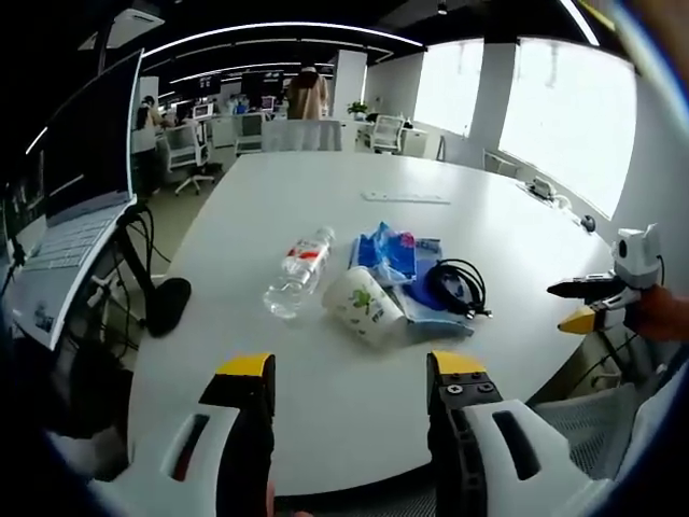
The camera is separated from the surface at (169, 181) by 2.31 m.
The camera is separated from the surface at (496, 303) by 0.33 m.
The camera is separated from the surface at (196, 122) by 1.94 m.
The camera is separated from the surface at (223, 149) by 3.66 m.
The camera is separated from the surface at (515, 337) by 0.27 m.
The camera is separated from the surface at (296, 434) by 0.17 m.
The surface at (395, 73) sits 3.97 m from the camera.
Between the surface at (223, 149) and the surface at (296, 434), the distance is 4.90 m.
